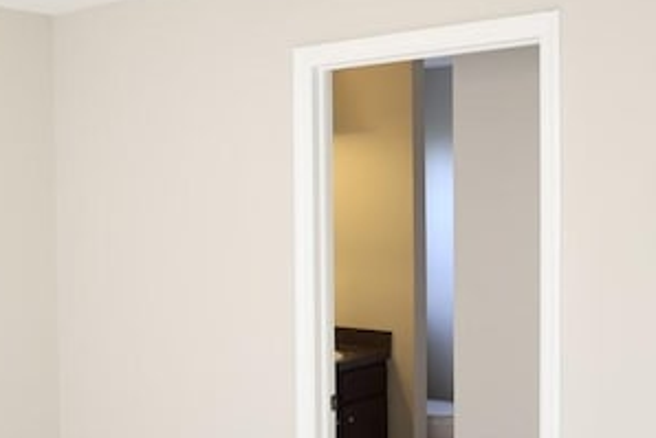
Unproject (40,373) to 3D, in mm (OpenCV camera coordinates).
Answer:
(-1202, 646, 4011)

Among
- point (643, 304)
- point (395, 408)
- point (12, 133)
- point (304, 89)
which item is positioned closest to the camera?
point (643, 304)

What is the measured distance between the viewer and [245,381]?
3.48m

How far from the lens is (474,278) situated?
405 centimetres

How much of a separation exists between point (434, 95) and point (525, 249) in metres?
2.63

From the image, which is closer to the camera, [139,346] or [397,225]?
[139,346]

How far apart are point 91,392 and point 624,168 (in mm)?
2334

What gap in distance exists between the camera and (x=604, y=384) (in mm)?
2728

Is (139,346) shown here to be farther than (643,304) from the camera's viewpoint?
Yes

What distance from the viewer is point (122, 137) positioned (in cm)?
383

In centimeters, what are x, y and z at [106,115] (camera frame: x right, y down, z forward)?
(-88, -41, 388)

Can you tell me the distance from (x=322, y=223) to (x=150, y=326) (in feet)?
2.95

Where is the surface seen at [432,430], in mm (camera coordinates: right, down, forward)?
(553, 1135, 5357)

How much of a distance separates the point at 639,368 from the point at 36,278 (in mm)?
2420

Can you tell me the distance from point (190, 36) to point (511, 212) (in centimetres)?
142

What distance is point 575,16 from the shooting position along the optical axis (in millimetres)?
2758

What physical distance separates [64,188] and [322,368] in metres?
1.45

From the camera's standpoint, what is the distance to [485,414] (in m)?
4.02

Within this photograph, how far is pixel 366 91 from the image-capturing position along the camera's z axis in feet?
16.8

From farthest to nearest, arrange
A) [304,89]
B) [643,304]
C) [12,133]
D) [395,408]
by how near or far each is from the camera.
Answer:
1. [395,408]
2. [12,133]
3. [304,89]
4. [643,304]

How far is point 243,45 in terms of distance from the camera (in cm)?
344

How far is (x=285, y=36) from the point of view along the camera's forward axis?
10.9 feet
